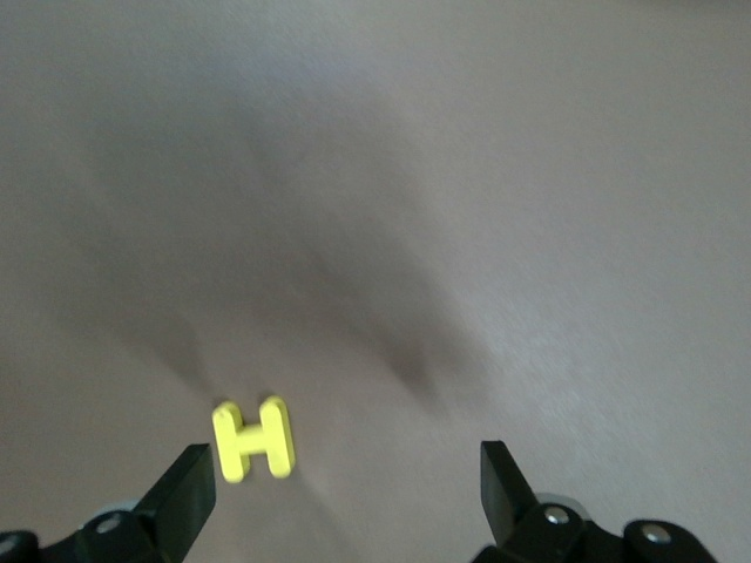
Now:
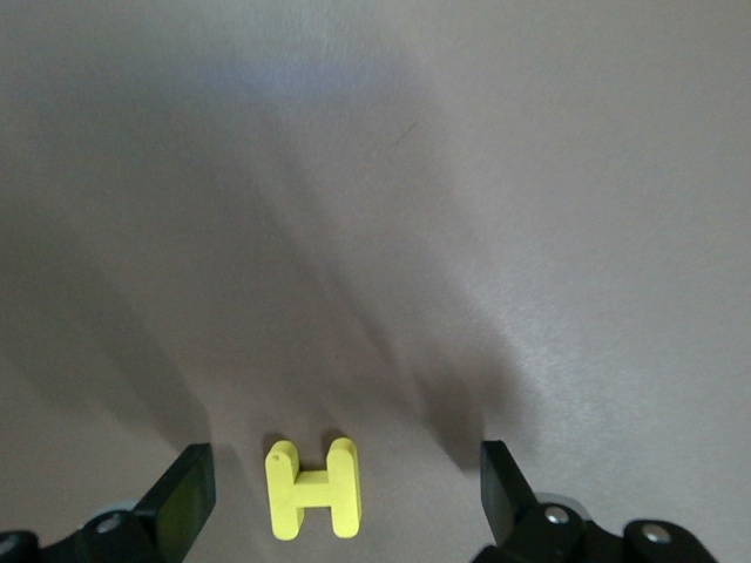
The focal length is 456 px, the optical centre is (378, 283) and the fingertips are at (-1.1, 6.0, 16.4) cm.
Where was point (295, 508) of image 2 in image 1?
[238, 454]
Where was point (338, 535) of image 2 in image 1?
[275, 475]
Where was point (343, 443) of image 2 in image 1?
[273, 402]
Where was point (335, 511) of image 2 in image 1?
[270, 456]
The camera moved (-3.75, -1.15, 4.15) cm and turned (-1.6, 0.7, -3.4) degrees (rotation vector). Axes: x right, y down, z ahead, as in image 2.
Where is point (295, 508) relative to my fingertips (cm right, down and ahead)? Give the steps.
Match in image 1: (238, 454)
Lens distortion: small
With the camera's turn undone = (238, 454) rotated by (1.6, -0.7, 3.4) degrees = (224, 432)
Parallax in y = 432 - 508 = -76 px
Pixels from centre = 432 - 283 = 149 px
Depth = (focal length × move down - pixels from centre × move ahead) / parallax = (456 × (-1.15) - 149 × 4.15) / (-76) = (-524.4 - 618.35) / (-76) = -1142.75 / (-76) = 15.0 cm
Right of the camera = (x - centre x) × depth / focal length = (295 - 378) × 15.0 / 456 = -2.7 cm
Down from the camera = (y - centre y) × depth / focal length = (508 - 283) × 15.0 / 456 = 7.4 cm
Offset = (right, down, depth) - fingertips = (-2.7, 7.4, 15.0) - (-1.1, 6.0, 16.4) = (-1.6, 1.4, -1.4) cm
Between the fingers? maybe
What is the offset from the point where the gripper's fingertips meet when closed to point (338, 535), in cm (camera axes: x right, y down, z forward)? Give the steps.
Match in image 1: (275, 475)
Lens distortion: small
With the camera's turn undone = (275, 475) rotated by (1.6, -0.7, 3.4) degrees = (260, 454)
Parallax in y = 454 - 535 = -81 px
Pixels from centre = 454 - 283 = 171 px
Depth = (focal length × move down - pixels from centre × move ahead) / parallax = (456 × (-1.15) - 171 × 4.15) / (-81) = (-524.4 - 709.65) / (-81) = -1234.05 / (-81) = 15.2 cm
Right of the camera = (x - centre x) × depth / focal length = (338 - 378) × 15.2 / 456 = -1.3 cm
Down from the camera = (y - centre y) × depth / focal length = (535 - 283) × 15.2 / 456 = 8.4 cm
Offset = (right, down, depth) - fingertips = (-1.3, 8.4, 15.2) - (-1.1, 6.0, 16.4) = (-0.2, 2.4, -1.2) cm
Between the fingers? no
